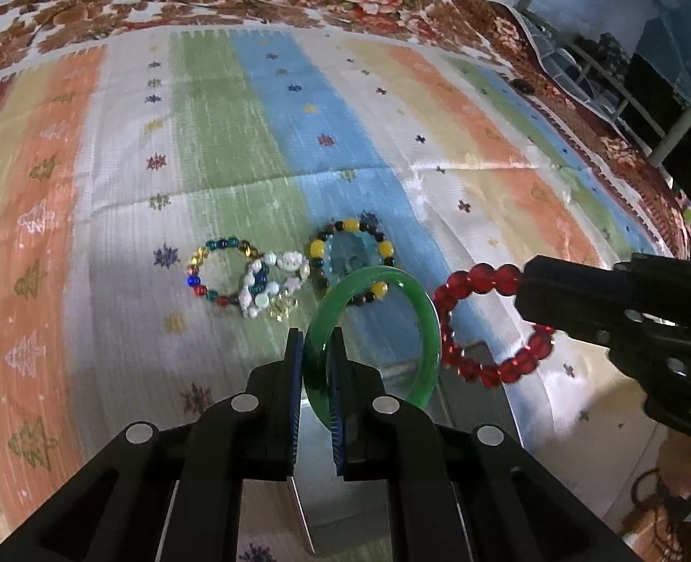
[INFO] lens-to-spot at (121, 314) distance (mm): 209
[INFO] the spot at (597, 303) depth (mm): 98
[INFO] closer: the spot at (385, 4) or the spot at (449, 171): spot at (449, 171)
[INFO] the spot at (440, 62) compared to the spot at (577, 311), nearer: spot at (577, 311)
